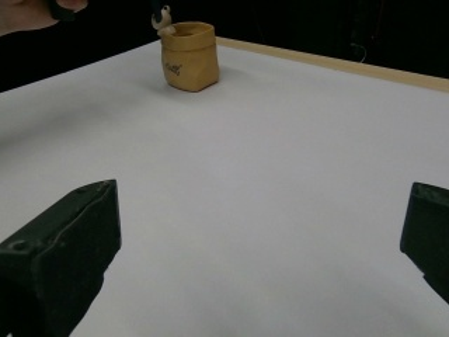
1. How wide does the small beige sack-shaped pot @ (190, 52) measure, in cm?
Just about 7.7 cm.
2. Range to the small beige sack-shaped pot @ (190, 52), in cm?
40.0 cm.
